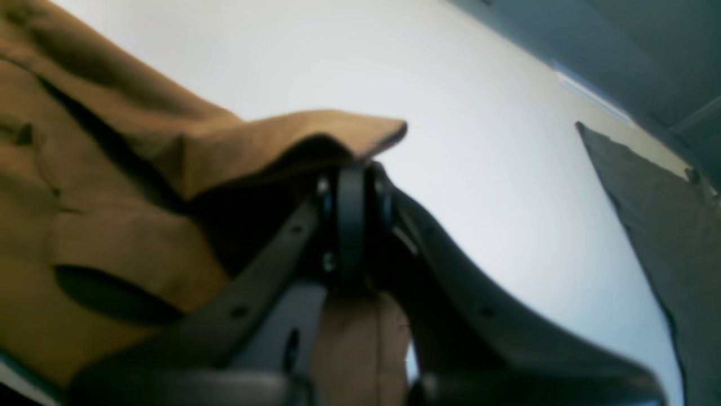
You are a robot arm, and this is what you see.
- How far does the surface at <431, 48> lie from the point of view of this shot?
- 47.6 cm
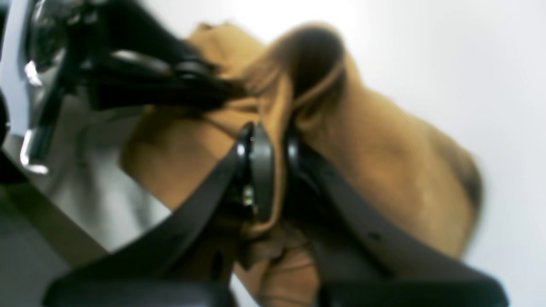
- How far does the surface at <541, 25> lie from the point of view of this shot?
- 15.4 cm
